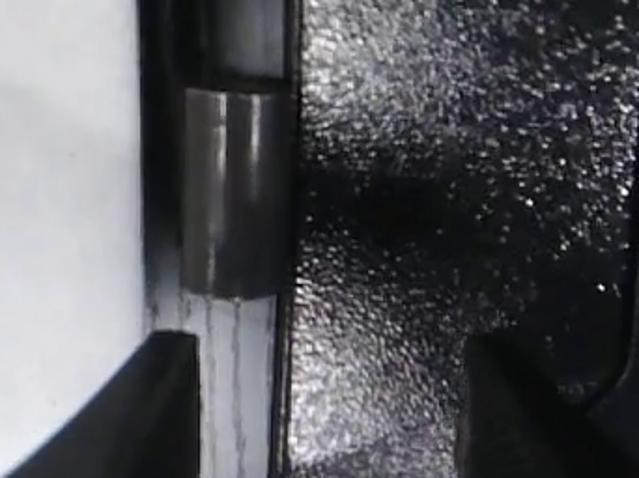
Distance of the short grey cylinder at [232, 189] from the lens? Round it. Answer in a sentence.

The estimated depth of the short grey cylinder at [232, 189] from the camera is 15 cm.

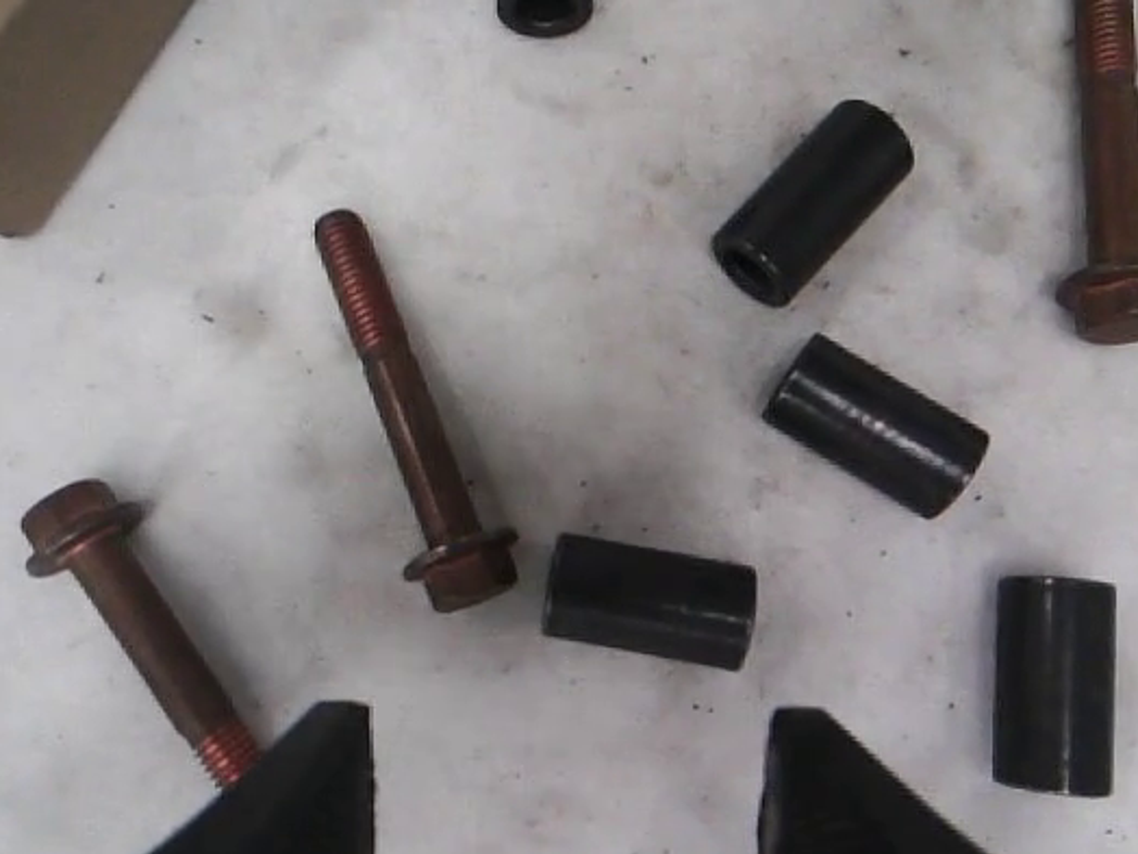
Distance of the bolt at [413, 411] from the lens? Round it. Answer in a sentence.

The estimated depth of the bolt at [413, 411] from the camera is 18 cm.

